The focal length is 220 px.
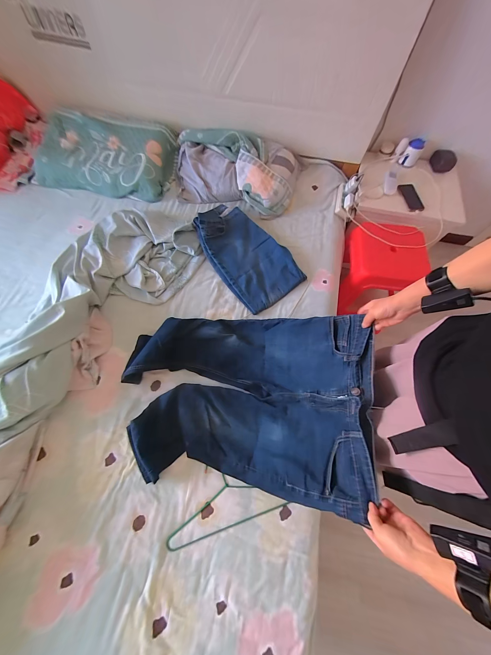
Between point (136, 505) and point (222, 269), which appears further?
point (222, 269)

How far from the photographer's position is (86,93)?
1.061 meters

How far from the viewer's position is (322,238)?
100.2 cm

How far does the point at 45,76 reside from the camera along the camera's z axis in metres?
1.011

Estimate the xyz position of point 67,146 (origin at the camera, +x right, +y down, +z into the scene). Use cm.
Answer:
(-79.6, -81.2, 98.9)

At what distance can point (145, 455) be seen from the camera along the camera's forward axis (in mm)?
651

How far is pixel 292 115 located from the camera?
93.2cm

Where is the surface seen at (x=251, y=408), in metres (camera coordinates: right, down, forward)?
(0.021, 0.271, 0.739)

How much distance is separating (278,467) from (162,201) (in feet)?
3.817

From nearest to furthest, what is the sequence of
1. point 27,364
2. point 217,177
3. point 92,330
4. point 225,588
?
point 225,588
point 27,364
point 92,330
point 217,177

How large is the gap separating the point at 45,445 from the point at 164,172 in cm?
118.7

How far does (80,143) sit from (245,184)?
77.5 centimetres

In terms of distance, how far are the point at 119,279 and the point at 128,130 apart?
0.749m

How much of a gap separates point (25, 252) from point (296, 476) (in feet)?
4.424

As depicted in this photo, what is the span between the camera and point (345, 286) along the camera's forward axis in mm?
1052

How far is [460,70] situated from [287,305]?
1278 mm

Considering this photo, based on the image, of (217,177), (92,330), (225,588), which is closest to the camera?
(225,588)

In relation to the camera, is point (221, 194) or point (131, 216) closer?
point (131, 216)

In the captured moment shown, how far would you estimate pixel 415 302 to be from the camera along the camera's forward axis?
458 millimetres

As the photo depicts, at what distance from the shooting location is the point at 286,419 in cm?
67.9

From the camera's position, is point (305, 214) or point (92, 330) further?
point (305, 214)

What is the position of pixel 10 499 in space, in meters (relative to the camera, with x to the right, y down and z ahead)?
(-0.654, 0.480, 0.615)

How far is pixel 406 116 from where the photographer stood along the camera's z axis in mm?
972
